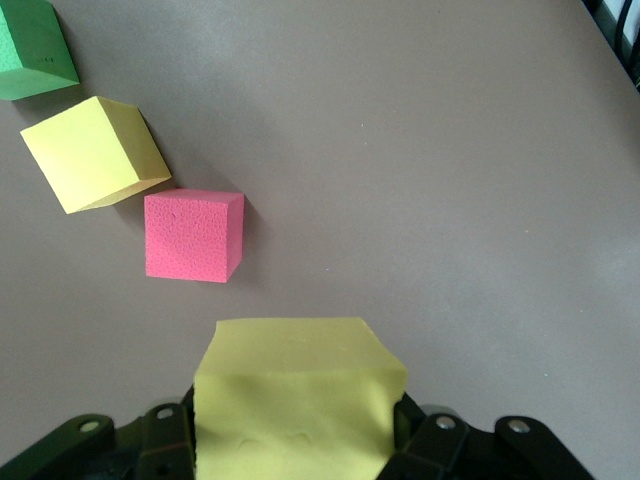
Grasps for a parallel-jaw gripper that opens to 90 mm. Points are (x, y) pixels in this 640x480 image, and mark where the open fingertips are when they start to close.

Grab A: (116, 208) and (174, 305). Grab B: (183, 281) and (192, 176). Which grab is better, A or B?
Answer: B

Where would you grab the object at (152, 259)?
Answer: [[171, 180], [231, 277]]

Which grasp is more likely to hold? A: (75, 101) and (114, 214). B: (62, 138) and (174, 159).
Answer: A

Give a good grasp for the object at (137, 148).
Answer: [[84, 98], [129, 206]]

